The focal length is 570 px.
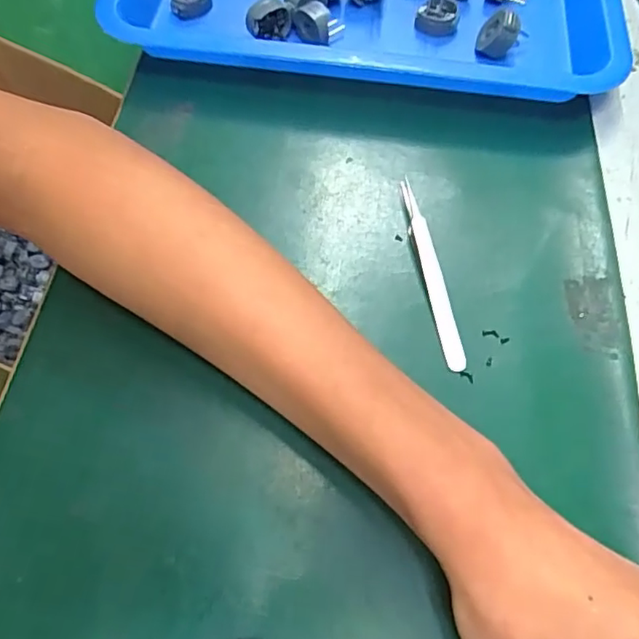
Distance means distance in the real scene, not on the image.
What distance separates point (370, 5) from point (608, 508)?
349 millimetres

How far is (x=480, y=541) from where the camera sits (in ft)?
0.647

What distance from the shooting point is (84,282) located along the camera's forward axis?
0.278 m

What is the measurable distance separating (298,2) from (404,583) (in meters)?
0.347

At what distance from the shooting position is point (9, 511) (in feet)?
0.814

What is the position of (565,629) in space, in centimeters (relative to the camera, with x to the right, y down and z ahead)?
(7.7, 9.6, 18.4)

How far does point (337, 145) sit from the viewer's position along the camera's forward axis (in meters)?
0.344

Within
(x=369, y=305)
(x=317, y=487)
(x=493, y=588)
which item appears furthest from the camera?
(x=369, y=305)

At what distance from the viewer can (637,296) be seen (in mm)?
298

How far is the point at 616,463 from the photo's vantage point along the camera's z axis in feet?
0.850

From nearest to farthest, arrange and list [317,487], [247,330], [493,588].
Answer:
[493,588] < [247,330] < [317,487]

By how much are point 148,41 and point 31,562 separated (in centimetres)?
28.6

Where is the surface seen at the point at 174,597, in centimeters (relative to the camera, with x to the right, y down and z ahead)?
(-5.8, 11.1, 23.6)

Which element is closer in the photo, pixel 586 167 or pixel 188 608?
pixel 188 608

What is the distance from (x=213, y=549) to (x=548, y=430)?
0.157 meters

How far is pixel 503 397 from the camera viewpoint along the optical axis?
276 mm

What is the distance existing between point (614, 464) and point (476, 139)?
200 mm

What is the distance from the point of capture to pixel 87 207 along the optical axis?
238 millimetres

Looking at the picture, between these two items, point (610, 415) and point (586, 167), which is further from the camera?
point (586, 167)

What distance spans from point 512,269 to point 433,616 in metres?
0.170

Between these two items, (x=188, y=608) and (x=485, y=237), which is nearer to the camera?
(x=188, y=608)

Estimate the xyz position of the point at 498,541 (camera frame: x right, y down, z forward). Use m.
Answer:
(0.060, 0.074, 0.197)

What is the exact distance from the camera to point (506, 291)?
0.297m
